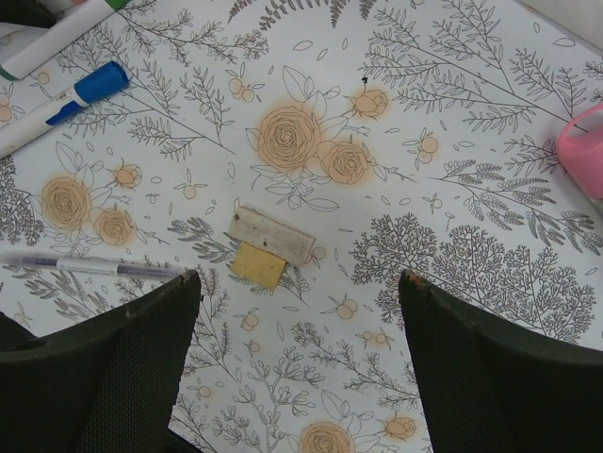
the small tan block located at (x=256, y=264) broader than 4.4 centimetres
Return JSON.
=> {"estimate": false}
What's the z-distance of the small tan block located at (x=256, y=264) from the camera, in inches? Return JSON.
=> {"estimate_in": 9.5}
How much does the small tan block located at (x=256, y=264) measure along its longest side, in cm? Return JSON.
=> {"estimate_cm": 3.2}
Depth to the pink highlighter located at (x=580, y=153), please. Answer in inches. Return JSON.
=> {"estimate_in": 7.5}
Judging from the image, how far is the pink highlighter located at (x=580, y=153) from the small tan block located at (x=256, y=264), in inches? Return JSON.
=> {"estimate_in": 7.6}
